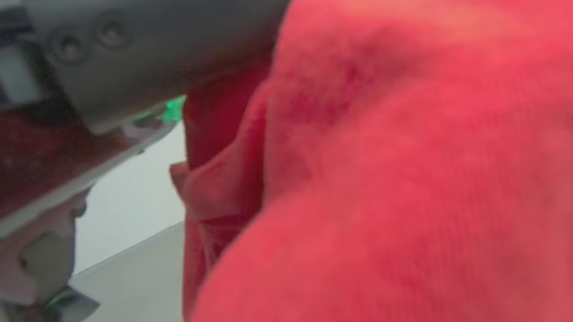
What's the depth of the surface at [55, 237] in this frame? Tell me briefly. 4.8 inches from the camera.
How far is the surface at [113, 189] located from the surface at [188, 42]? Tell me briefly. Roughly 30.0 inches.
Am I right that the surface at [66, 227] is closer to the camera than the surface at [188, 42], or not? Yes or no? no
